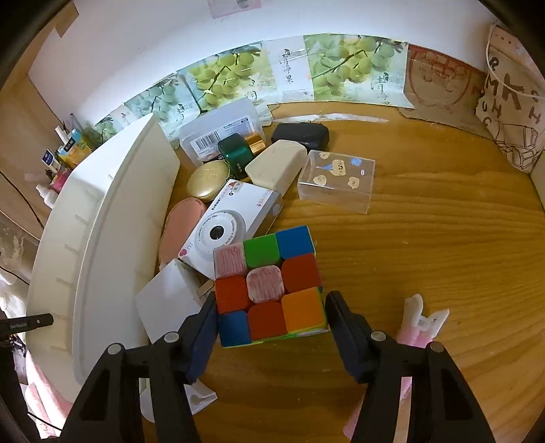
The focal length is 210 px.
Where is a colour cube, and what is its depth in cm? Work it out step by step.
Pixel: (267, 277)
Opposite edges: (216, 295), (320, 278)
Size in pixels = sqrt((320 - 216)^2 + (295 - 278)^2) = 105 px
Physical size: about 5.5 cm
Depth = focal length * physical size / size in pixels = 210 * 5.5 / 105 = 11.0 cm
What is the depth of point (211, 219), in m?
0.17
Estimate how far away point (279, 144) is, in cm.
19.4
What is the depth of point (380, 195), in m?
0.17
